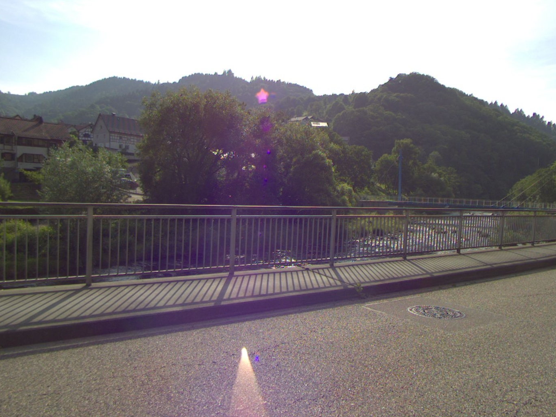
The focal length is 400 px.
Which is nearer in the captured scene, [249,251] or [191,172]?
[249,251]

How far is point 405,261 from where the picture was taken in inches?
361

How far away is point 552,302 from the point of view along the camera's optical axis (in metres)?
6.65

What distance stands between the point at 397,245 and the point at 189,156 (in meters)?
39.4

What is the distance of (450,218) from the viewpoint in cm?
1105

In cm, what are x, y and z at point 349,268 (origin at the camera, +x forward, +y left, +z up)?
(799, -142, -114)

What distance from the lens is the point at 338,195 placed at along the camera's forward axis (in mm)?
55055

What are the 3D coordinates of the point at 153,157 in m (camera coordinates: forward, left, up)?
(49.04, 15.57, 6.09)

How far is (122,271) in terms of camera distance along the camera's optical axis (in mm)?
6119

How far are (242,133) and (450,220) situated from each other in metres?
35.9

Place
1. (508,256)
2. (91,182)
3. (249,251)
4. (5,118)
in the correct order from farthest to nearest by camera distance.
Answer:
(5,118), (91,182), (508,256), (249,251)

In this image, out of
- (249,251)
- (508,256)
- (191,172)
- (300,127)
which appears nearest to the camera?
(249,251)

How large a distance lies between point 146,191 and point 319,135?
102ft

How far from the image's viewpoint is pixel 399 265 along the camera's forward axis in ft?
27.8

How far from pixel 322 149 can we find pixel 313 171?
13131 mm

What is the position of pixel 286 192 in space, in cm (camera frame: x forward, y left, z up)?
(6304, -124, 252)

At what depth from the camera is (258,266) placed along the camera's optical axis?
7.65m

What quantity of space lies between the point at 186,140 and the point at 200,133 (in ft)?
13.1

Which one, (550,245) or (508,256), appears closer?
(508,256)

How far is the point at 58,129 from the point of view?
68610 mm

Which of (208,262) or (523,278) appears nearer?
(208,262)

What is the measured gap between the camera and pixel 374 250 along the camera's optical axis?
9407 millimetres

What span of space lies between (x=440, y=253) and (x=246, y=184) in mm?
41805
